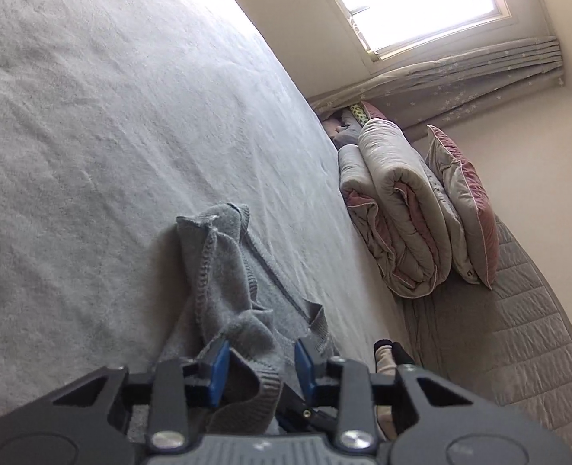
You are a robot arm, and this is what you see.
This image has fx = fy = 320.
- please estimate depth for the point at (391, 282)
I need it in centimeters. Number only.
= 102.8
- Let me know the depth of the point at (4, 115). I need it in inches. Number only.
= 4.2
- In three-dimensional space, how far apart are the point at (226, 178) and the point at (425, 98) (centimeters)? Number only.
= 225.9
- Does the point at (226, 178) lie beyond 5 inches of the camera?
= Yes.
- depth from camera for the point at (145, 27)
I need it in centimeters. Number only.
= 28.3
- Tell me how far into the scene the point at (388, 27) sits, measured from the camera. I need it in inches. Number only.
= 77.6
